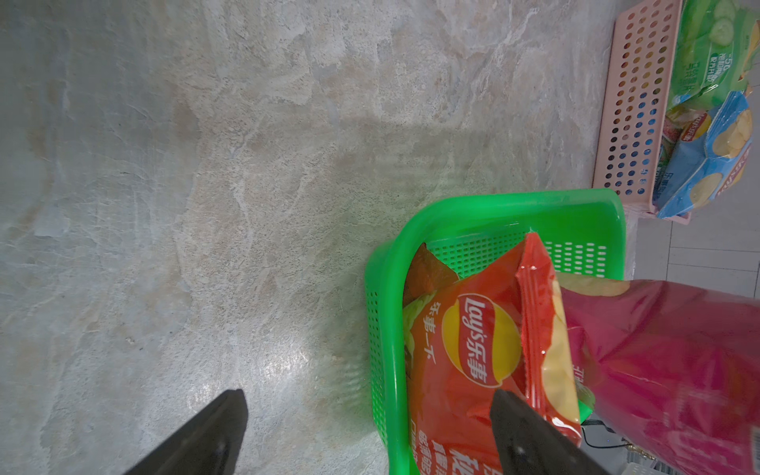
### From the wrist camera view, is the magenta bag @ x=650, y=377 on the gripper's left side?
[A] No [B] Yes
A

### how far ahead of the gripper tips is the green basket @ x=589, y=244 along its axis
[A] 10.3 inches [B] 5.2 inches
A

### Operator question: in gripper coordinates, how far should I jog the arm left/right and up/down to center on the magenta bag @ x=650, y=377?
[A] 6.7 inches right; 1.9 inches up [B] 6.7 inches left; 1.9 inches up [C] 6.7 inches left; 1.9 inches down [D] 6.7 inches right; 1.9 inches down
D

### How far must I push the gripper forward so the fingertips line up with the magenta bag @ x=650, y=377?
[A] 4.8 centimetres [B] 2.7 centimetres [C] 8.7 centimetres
A

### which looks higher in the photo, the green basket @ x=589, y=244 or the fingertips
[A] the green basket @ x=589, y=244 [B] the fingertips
A

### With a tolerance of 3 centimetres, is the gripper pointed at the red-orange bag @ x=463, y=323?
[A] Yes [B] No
B

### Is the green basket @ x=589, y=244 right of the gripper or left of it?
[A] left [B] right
B

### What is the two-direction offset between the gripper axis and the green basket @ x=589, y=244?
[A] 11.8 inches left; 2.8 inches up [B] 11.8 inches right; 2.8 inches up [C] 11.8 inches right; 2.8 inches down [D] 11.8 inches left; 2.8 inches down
C

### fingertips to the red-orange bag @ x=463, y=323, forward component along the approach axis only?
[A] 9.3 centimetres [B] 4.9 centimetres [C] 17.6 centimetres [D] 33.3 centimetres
B

